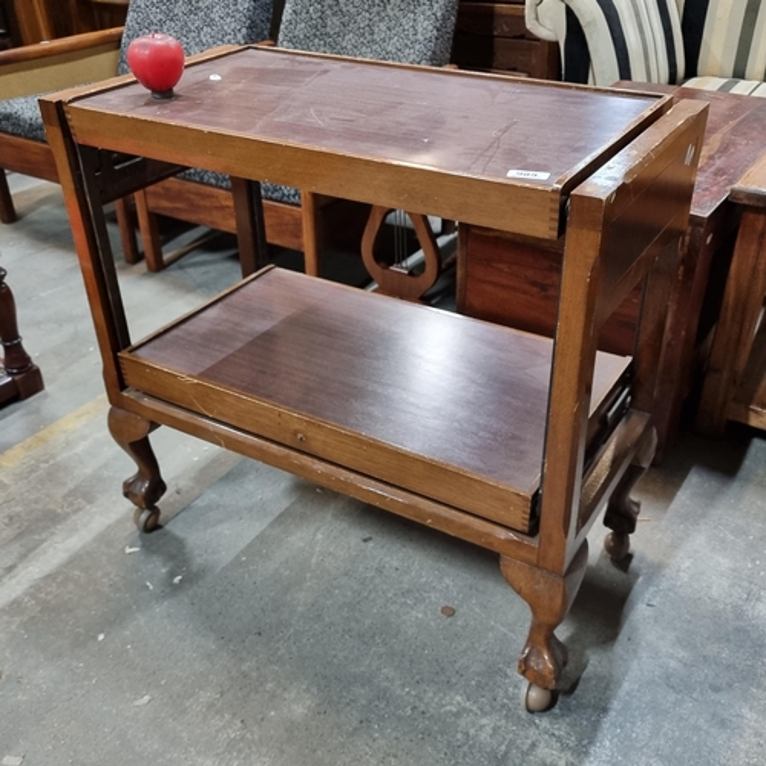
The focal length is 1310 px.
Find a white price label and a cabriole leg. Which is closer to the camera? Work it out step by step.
White price label: at (529, 175), depth ≈ 156.1 cm
Cabriole leg: at (544, 621), depth ≈ 180.6 cm
Depths: 156.1 < 180.6
Closer to the camera: white price label
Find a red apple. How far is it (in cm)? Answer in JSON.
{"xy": [157, 62], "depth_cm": 185.3}
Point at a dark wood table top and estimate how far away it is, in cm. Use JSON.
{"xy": [376, 130], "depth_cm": 172.5}
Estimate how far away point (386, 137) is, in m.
1.702
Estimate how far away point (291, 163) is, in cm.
168.1
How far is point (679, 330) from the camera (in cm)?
223.8
